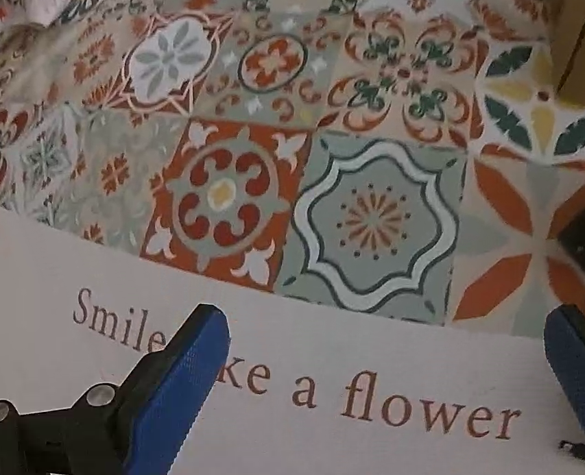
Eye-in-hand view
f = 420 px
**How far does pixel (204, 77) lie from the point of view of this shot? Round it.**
29 centimeters.

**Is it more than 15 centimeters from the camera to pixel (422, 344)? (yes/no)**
Yes.

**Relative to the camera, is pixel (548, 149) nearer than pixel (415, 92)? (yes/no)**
Yes.

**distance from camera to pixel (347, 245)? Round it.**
23 centimeters.

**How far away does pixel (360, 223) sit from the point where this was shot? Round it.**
23 centimeters.

